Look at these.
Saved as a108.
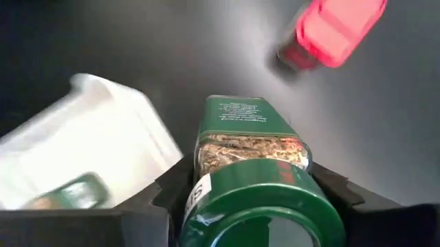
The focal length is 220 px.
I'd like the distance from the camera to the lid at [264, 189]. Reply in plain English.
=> Somewhere near 60 mm.
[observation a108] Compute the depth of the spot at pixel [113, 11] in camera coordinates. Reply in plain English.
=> Roughly 256 mm from the viewpoint.
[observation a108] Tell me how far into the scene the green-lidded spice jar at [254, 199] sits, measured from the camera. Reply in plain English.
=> 61 mm from the camera.
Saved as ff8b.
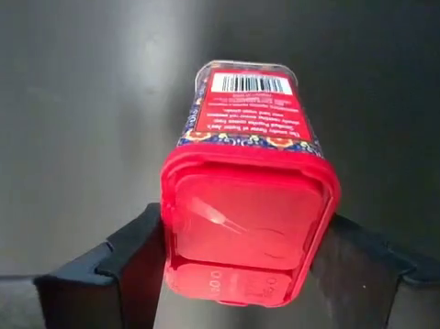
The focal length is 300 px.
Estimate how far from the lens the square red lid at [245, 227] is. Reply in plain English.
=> Roughly 82 mm from the viewpoint.
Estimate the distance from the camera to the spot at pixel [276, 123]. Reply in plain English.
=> 89 mm from the camera.
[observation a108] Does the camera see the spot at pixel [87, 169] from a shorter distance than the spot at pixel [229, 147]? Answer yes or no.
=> no
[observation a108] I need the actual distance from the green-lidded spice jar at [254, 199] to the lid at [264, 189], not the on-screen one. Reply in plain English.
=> About 4 mm.
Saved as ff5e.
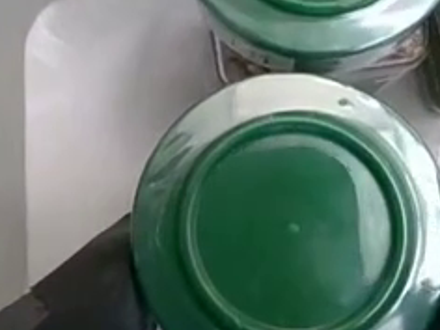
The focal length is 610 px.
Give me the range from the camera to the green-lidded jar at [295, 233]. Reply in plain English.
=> I'd say 82 mm.
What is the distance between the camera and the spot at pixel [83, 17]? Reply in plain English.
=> Approximately 206 mm.
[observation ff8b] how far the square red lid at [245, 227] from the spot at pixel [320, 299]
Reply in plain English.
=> Around 166 mm, point to point.
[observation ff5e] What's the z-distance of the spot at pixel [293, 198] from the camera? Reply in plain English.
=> The depth is 82 mm.
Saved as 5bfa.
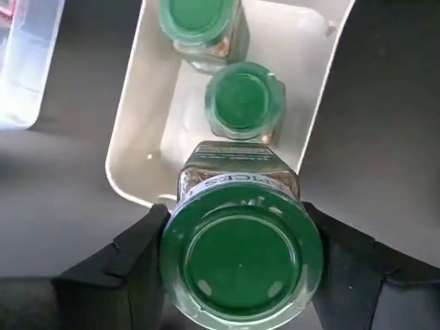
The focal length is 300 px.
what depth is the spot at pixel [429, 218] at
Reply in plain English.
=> Close to 253 mm.
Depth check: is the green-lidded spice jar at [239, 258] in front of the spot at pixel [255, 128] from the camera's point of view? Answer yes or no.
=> yes
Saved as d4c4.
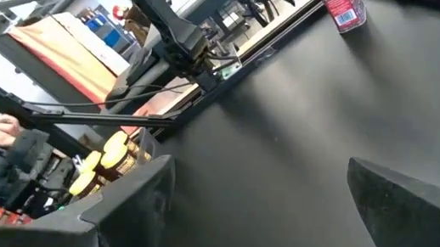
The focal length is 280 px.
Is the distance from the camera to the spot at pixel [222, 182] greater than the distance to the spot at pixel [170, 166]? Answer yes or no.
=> yes
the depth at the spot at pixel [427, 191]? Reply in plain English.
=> 72 mm from the camera.
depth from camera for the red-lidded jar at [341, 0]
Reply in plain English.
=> 433 mm.
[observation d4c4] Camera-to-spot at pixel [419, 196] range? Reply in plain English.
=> Maybe 69 mm.
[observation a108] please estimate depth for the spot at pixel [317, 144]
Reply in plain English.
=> Estimated at 273 mm.
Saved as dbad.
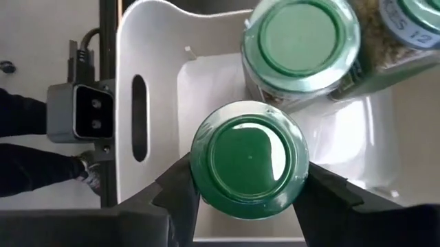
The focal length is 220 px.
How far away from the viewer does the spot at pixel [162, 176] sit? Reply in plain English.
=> That's 78 mm.
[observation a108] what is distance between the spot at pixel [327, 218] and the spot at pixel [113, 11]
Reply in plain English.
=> That's roughly 295 mm.
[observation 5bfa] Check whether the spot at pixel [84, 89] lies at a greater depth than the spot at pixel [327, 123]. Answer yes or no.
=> yes
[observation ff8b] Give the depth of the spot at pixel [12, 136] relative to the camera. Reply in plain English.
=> 168 mm, roughly.
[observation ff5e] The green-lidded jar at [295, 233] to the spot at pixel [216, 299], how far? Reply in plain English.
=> Approximately 14 mm.
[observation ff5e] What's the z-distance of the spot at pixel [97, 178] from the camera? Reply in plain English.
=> Roughly 202 mm from the viewpoint.
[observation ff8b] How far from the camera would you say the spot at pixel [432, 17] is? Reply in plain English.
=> I'd estimate 156 mm.
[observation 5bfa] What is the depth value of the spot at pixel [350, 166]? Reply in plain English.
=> Close to 264 mm.
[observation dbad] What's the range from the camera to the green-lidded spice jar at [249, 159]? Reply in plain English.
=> Estimated at 82 mm.
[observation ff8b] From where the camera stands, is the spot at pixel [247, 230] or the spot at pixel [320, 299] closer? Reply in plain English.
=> The spot at pixel [247, 230] is in front.
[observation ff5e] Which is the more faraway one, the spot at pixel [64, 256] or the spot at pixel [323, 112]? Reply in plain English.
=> The farther one is the spot at pixel [64, 256].
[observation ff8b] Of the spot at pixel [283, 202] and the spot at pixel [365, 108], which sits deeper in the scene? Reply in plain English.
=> The spot at pixel [365, 108].
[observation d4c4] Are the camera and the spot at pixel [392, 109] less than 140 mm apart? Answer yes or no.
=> no
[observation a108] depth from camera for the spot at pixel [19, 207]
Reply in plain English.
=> 253 mm or so.
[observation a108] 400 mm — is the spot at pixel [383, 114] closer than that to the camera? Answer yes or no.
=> yes
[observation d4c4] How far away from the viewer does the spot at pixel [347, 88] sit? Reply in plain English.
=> Around 382 mm.
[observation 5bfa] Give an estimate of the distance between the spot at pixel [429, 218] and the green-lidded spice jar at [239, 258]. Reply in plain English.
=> Roughly 243 mm.
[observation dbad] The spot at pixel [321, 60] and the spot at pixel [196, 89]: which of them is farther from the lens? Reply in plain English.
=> The farther one is the spot at pixel [196, 89].
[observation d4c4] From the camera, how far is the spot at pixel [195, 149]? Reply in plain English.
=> 560 mm from the camera.
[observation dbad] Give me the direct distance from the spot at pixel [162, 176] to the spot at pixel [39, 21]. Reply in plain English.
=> It comes to 1653 mm.
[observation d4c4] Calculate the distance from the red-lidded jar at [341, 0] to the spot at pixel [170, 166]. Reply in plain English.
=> The distance is about 449 mm.
